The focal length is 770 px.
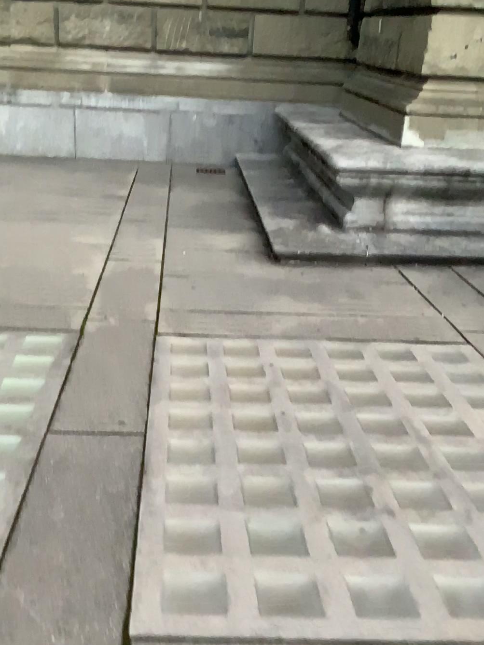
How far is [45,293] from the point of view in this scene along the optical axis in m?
4.56

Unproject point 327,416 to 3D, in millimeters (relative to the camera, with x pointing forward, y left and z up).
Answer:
(3318, -369, -405)

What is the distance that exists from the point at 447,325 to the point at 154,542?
2616 mm

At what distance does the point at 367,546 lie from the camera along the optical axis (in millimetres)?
2434

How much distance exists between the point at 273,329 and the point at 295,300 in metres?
0.56

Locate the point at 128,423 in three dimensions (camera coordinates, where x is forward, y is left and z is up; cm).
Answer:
(311, 46, -41)

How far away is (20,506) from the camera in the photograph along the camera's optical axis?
98.1 inches

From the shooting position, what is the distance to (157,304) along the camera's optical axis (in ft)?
14.8

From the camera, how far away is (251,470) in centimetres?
285

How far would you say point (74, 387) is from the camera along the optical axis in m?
3.39

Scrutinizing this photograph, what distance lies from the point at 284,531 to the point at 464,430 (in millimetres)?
1154

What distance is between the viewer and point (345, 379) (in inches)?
145

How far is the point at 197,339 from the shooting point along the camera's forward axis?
402 centimetres

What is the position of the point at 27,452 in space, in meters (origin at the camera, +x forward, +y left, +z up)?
(2.83, 0.80, -0.49)

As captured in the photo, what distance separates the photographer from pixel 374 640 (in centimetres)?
203
